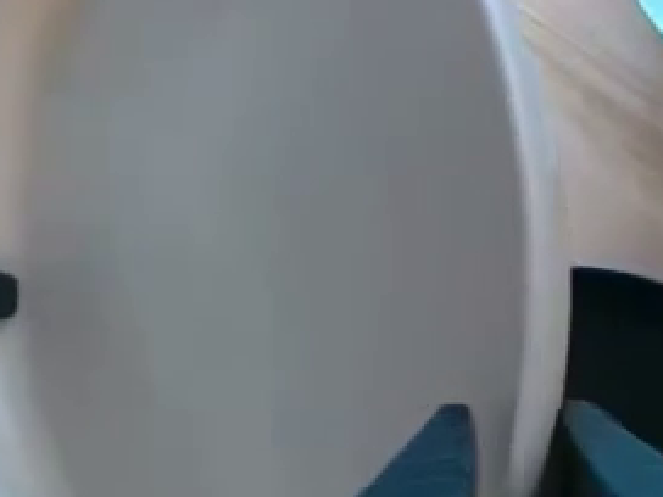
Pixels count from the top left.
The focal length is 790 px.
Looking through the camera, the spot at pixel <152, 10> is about 0.190 m away.
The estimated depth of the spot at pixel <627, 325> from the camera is 0.306 m.
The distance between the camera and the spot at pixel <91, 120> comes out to 0.208 m.
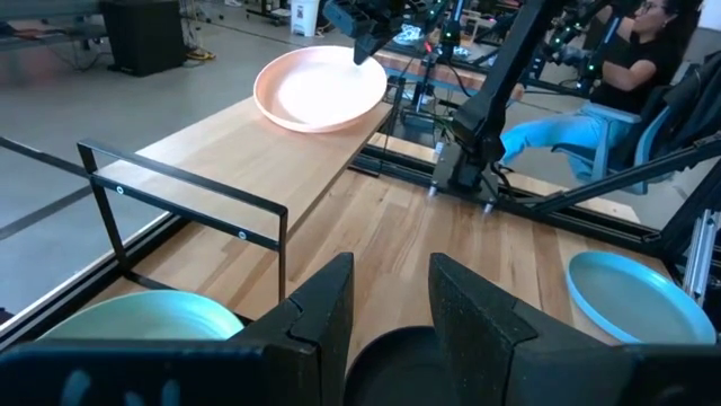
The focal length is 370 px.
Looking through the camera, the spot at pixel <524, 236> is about 0.632 m away.
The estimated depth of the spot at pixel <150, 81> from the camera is 3.271 m.
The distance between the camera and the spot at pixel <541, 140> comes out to 2.039 m.
